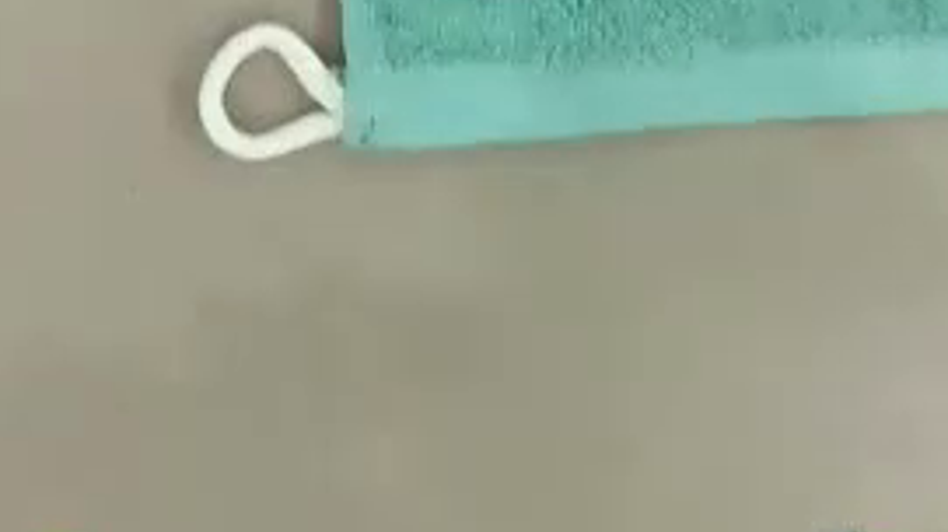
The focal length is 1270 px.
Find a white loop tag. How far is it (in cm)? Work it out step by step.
Pixel: (260, 40)
Endpoints: (202, 112), (328, 70)
Size in pixels = sqrt((328 - 202)^2 + (112 - 70)^2) = 133 px
Real size ≈ 2.7 cm
Distance from the camera = focal length * real size / size in pixels = 1270 * 2.7 / 133 = 25.8 cm
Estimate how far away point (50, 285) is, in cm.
26.4
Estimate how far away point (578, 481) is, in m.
0.315
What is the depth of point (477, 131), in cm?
27.3
